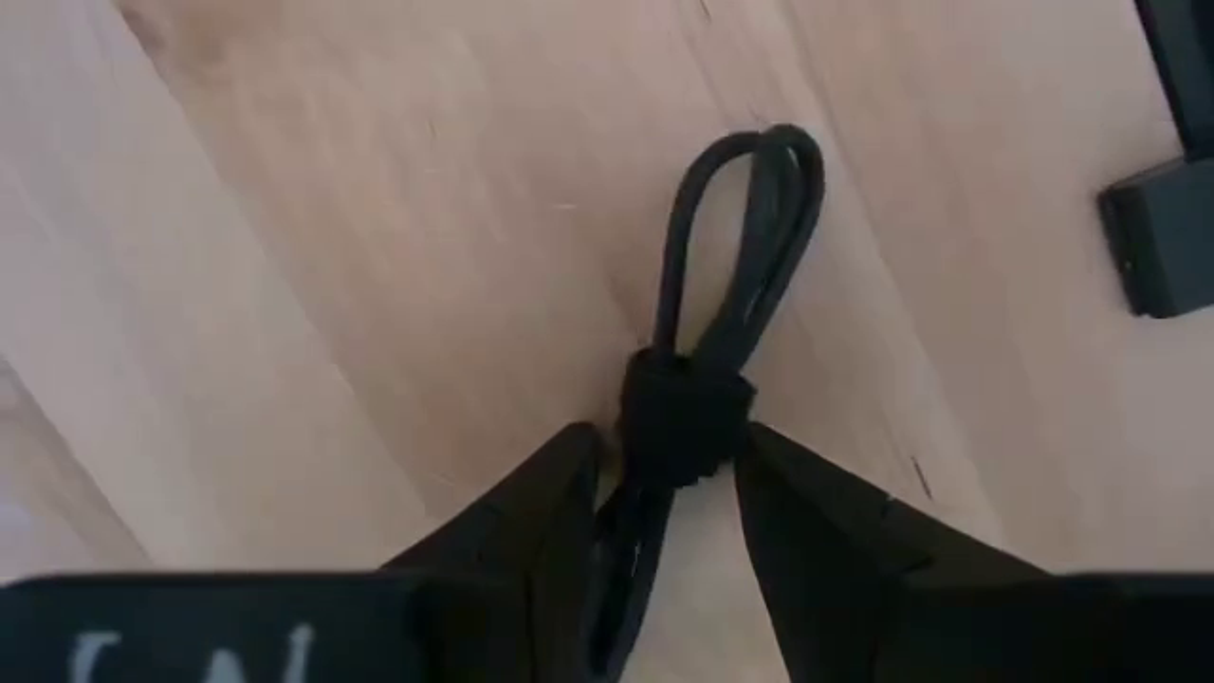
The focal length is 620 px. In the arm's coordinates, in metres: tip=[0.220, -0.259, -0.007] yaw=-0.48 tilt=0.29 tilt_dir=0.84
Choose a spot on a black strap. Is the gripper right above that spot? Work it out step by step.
Black strap: pixel (689, 395)
Spot straight below the gripper: (668, 453)
Offset right in the picture ~ 0.002 m
Offset up in the picture ~ 0.011 m
Picture right, in the arm's axes = (cos(yaw), sin(yaw)) = (cos(-0.48), sin(-0.48)) = (0.887, -0.462)
Picture up, in the arm's axes = (-sin(yaw), cos(yaw)) = (0.462, 0.887)
Move = offset right * picture right + offset up * picture up = 0.002 * (0.887, -0.462) + 0.011 * (0.462, 0.887) = (0.007, 0.009) m
Goal = tip + move = (0.220, -0.259) + (0.007, 0.009) = (0.227, -0.250) m
Length of the move = sqrt(0.007**2 + 0.009**2) = 0.011 m
Lined up (within 0.02 m)? 0.011 < 0.02, so yes
